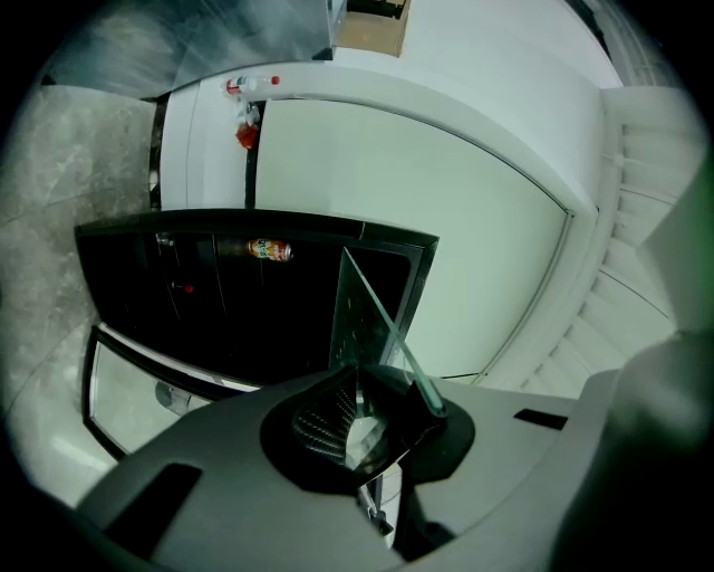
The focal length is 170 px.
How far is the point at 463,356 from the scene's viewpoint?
122.7cm

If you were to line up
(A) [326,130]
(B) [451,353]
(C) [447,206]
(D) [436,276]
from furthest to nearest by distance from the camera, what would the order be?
1. (B) [451,353]
2. (D) [436,276]
3. (C) [447,206]
4. (A) [326,130]

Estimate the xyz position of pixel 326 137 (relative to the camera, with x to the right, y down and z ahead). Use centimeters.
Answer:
(-12.4, -57.7, 52.6)

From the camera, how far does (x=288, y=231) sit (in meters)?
0.191

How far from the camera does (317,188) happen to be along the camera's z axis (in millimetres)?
623

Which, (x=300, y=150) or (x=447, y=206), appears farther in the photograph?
(x=447, y=206)

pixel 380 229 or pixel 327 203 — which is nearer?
pixel 380 229

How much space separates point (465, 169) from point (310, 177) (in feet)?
2.265

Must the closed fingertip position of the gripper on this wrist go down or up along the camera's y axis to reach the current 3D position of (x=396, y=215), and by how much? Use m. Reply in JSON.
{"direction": "up", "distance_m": 0.361}

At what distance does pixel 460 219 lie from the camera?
710 mm

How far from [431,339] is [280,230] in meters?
1.144

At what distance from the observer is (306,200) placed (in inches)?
25.36

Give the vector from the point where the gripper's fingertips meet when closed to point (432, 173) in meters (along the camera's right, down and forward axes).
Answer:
(0.312, -0.534, 0.500)

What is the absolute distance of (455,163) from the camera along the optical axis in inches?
23.14

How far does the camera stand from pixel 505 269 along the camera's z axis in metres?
0.858

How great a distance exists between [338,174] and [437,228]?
0.505 metres

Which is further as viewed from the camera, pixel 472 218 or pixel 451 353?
pixel 451 353

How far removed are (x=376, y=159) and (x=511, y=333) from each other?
172.4cm

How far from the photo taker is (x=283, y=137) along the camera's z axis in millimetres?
509

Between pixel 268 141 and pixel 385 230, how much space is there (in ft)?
2.370

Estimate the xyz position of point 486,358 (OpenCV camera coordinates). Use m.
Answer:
(1.235, 0.699, 1.300)

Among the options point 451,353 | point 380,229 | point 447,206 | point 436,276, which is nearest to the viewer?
point 380,229

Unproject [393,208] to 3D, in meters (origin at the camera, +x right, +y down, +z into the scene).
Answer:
(0.152, -0.332, 0.679)

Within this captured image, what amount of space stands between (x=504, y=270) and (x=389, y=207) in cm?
85.0

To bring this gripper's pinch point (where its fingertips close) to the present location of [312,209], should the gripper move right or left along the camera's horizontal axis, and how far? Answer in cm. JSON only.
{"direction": "left", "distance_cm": 19.9}

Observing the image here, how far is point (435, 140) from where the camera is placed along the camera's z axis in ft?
1.770

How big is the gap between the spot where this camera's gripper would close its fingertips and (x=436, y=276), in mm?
850
